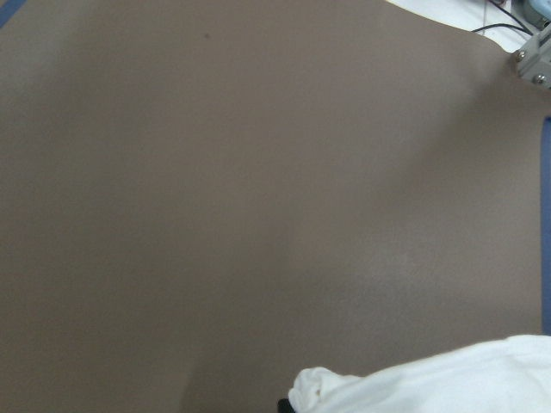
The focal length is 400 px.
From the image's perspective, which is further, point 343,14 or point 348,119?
point 343,14

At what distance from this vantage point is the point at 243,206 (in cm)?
23.9

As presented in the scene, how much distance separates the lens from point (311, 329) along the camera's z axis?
0.22m

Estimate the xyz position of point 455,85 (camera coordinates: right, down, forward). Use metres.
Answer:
(0.146, -0.100, 0.326)

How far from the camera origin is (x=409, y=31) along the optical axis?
34.0cm

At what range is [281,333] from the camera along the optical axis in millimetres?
213

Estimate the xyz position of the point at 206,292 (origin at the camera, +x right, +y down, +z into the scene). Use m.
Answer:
(-0.037, 0.044, 0.213)

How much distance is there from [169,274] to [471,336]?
179mm

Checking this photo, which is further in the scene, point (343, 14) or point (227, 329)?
point (343, 14)

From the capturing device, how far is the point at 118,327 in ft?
0.65

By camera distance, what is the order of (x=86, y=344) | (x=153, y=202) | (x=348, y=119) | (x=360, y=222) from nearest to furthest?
(x=86, y=344)
(x=153, y=202)
(x=360, y=222)
(x=348, y=119)

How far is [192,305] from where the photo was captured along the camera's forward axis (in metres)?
0.21

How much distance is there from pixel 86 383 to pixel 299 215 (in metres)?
0.14

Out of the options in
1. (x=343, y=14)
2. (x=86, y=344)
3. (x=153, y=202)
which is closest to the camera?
(x=86, y=344)

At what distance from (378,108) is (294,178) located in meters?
0.09

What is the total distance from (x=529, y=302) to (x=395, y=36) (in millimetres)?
227

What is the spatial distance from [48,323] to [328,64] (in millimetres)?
248

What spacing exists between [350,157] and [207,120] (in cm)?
9.9

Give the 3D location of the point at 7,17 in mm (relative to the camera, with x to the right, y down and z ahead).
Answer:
(-172, -122, 254)

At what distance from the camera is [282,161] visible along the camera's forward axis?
0.26m

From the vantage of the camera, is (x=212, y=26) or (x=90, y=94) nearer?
(x=90, y=94)

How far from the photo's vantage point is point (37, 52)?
24.9 cm

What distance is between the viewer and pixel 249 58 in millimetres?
287
